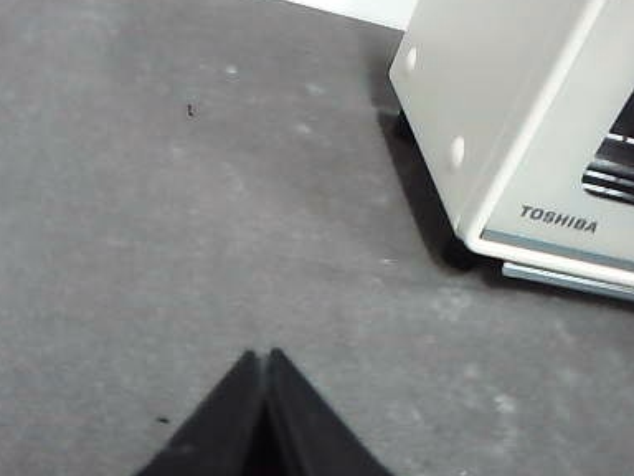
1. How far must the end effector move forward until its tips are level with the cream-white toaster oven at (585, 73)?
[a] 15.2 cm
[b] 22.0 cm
b
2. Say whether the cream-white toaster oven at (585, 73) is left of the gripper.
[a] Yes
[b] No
b
